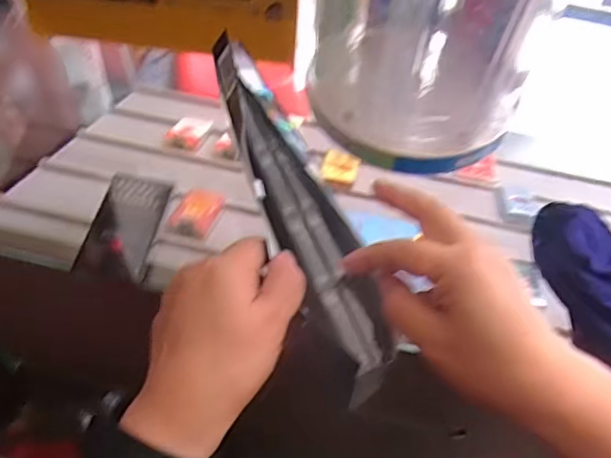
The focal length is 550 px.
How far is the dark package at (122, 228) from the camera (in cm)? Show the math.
Endpoints: (138, 176), (104, 279)
Physical span ≈ 9.1 cm
Apparent span = √((138 − 104)² + (279 − 176)²) = 108 px
Distance from the camera = focal length × physical span / apparent span = 550 × 9.1 / 108 = 46.3 cm
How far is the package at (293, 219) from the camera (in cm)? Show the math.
Endpoints: (217, 38), (381, 381)
Physical span ≈ 25.8 cm
Apparent span = √((381 − 217)² + (381 − 38)²) = 380 px
Distance from the camera = focal length × physical span / apparent span = 550 × 25.8 / 380 = 37.3 cm
